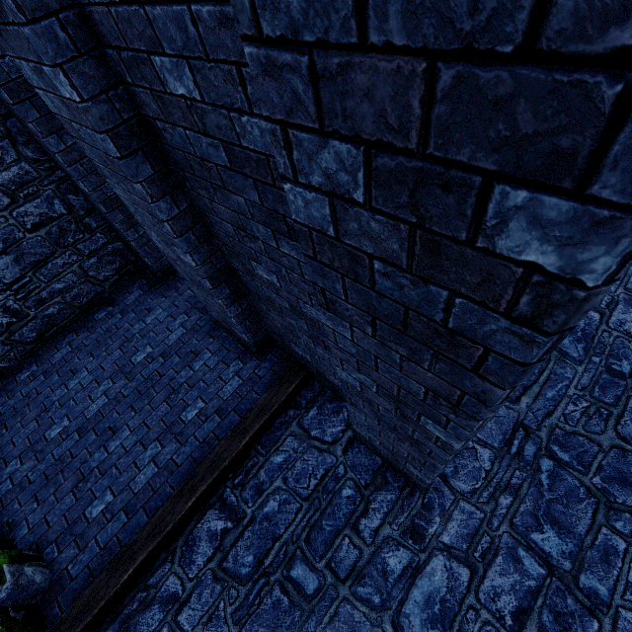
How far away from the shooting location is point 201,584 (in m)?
3.56

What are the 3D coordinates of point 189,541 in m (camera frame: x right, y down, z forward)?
(-1.53, 2.72, 3.81)

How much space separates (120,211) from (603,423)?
7173mm

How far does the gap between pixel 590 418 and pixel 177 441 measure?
5190mm

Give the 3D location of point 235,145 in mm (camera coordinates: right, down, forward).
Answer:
(-434, -918, 1702)

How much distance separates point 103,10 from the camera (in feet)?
5.36

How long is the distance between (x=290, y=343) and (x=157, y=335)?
267 cm

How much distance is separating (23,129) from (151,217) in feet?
10.3

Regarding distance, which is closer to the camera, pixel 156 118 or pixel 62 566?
pixel 156 118

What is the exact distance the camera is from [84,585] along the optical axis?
11.4 ft

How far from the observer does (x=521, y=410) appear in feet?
13.1

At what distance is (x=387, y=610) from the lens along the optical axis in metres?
3.17

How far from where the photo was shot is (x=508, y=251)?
2.35 ft

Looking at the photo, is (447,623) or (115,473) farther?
(115,473)

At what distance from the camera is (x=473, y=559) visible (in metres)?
3.27

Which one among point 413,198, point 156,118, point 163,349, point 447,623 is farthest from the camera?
point 163,349

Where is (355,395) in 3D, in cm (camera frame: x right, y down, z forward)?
(32, 64, 253)

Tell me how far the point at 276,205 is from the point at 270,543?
3.75m

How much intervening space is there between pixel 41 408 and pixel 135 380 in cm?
153

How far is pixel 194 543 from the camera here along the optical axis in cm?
379

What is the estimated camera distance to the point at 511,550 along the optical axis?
3.26 meters

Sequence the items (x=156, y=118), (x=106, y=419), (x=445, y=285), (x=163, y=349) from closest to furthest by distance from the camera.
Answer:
(x=445, y=285) < (x=156, y=118) < (x=106, y=419) < (x=163, y=349)

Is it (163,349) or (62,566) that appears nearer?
(62,566)
